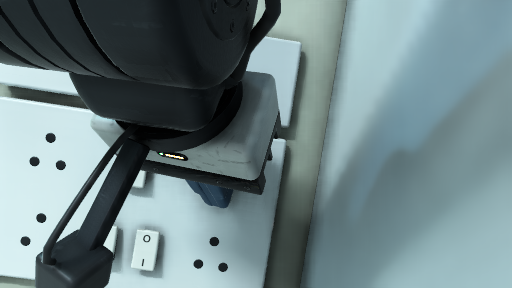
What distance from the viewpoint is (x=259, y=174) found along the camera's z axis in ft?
0.660

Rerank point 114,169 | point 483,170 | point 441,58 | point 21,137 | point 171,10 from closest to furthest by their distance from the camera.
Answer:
point 171,10 → point 483,170 → point 441,58 → point 114,169 → point 21,137

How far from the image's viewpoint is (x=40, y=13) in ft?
0.316

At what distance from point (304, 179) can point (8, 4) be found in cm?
26.6

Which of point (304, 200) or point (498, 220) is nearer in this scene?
point (498, 220)

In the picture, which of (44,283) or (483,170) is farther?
(44,283)

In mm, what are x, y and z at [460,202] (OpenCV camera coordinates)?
(69, 20, 121)

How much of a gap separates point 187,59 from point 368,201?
141 millimetres

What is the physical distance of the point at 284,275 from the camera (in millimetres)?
334

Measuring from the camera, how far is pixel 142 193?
311 millimetres

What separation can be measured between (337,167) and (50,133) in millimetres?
239

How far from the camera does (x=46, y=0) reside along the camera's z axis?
0.093m

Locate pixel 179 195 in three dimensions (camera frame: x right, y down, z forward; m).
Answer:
(-0.067, 0.045, 0.313)

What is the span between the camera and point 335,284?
0.236 meters

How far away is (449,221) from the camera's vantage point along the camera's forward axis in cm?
12.6

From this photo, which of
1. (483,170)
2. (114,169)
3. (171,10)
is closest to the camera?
(171,10)

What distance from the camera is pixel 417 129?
15.8 centimetres

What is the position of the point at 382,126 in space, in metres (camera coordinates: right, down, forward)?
(0.070, -0.010, 0.198)

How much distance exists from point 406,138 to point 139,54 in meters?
0.125

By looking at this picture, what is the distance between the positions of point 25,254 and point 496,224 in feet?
1.140

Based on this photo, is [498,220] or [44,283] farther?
[44,283]

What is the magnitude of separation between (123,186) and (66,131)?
171 millimetres

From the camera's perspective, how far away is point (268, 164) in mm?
314
